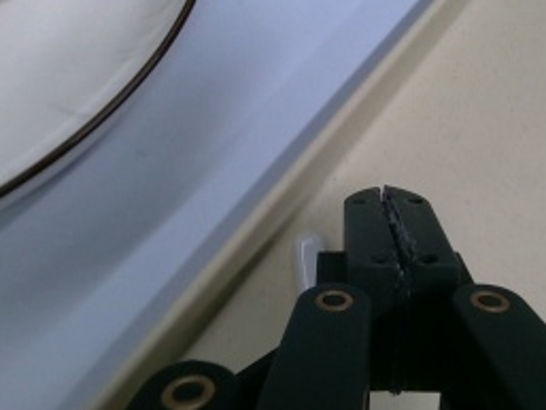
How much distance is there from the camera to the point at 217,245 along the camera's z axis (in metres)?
0.120

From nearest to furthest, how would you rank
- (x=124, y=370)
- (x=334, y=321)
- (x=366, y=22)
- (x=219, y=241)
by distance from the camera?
(x=334, y=321)
(x=124, y=370)
(x=219, y=241)
(x=366, y=22)

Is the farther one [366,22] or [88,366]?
[366,22]

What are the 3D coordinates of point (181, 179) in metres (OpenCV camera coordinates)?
(-0.024, -0.007, 0.127)

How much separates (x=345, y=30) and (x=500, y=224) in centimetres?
7.9

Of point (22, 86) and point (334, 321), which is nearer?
point (334, 321)

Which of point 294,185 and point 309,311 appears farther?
point 294,185

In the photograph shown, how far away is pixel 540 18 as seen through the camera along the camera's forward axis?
15.2cm

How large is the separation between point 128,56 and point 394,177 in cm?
7.6

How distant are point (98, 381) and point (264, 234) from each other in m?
0.048

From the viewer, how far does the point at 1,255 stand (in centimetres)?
11.7

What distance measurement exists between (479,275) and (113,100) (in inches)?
3.98

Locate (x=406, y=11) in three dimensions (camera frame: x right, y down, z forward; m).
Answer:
(0.046, -0.067, 0.152)

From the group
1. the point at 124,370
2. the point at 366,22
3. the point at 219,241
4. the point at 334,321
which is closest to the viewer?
the point at 334,321

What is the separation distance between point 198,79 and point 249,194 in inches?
1.56

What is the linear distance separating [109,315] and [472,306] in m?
0.083

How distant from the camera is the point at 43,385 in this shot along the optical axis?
0.352ft

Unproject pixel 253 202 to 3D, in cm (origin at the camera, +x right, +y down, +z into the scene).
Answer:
(-0.5, -0.1, 12.4)

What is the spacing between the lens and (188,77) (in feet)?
0.455

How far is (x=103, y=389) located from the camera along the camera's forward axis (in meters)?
0.107

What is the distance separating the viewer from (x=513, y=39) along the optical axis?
148 mm

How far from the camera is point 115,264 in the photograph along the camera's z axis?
0.387 ft

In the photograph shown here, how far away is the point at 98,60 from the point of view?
0.403 ft
